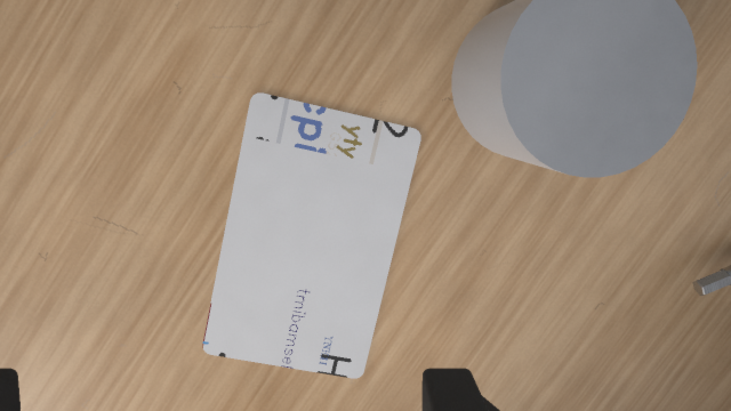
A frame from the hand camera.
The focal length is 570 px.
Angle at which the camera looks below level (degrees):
78 degrees
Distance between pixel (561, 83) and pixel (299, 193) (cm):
8cm
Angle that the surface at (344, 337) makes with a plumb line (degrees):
90 degrees
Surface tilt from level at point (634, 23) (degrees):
0 degrees
